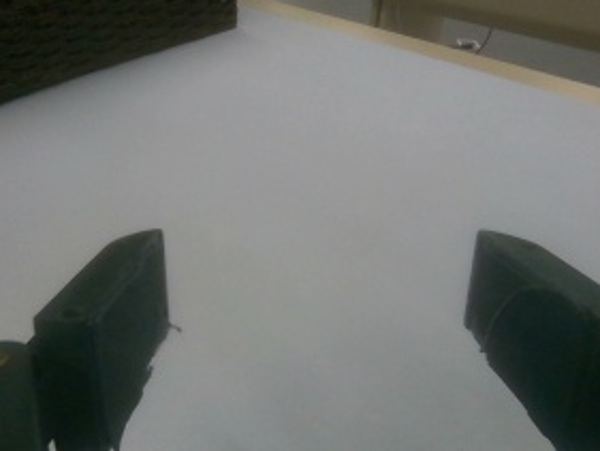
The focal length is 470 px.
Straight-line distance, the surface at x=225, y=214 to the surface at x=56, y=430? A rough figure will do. 20cm
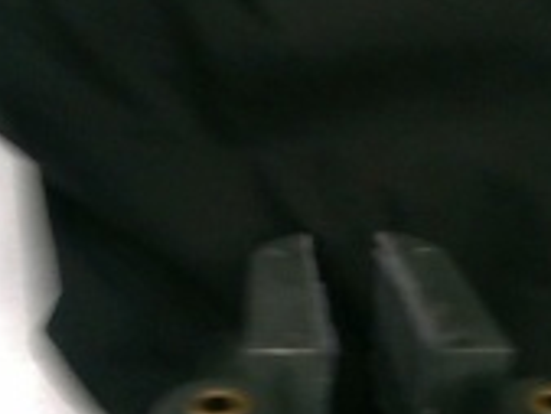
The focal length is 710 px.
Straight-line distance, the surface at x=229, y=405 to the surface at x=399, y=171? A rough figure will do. 8cm
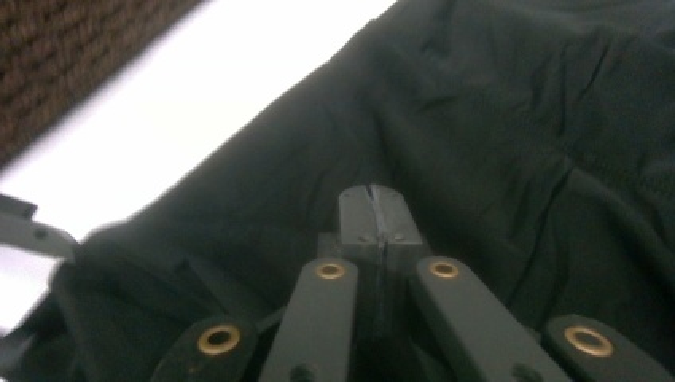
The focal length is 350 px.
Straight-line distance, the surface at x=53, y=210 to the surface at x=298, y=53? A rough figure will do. 18cm
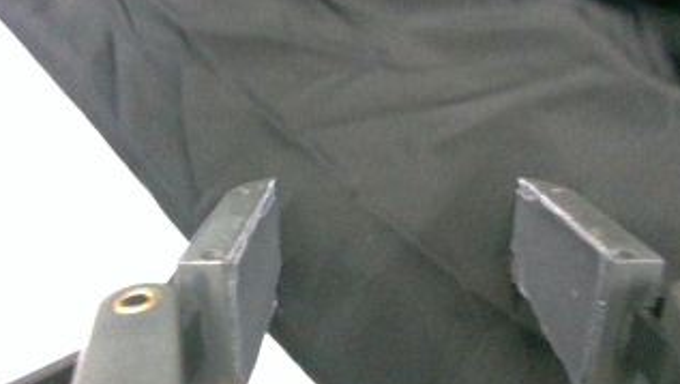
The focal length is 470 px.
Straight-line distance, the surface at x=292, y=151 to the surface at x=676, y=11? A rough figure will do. 12cm
